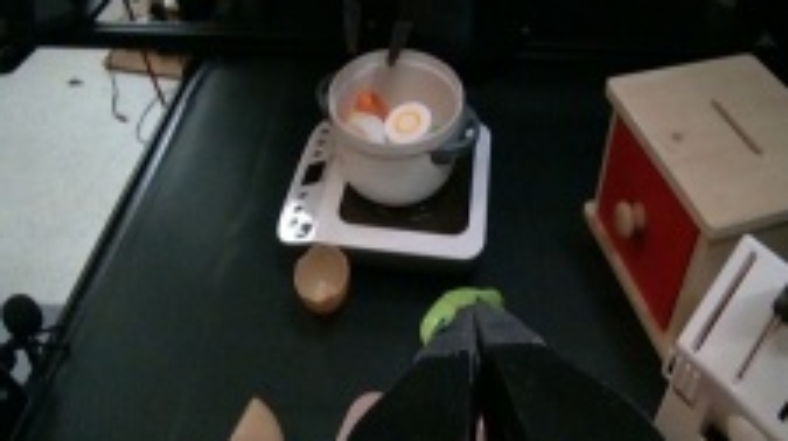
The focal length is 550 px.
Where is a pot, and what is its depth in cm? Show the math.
Pixel: (408, 173)
Opposite edges: (337, 152), (465, 94)
Size in the image = √((465 − 337)² + (152 − 94)²) = 141 px
True size ≈ 11.6 cm
Distance = focal length × true size ÷ size in the image = 550 × 11.6 ÷ 141 = 45.2 cm
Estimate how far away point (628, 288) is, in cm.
45.2
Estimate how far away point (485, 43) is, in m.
0.638
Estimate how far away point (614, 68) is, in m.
0.684
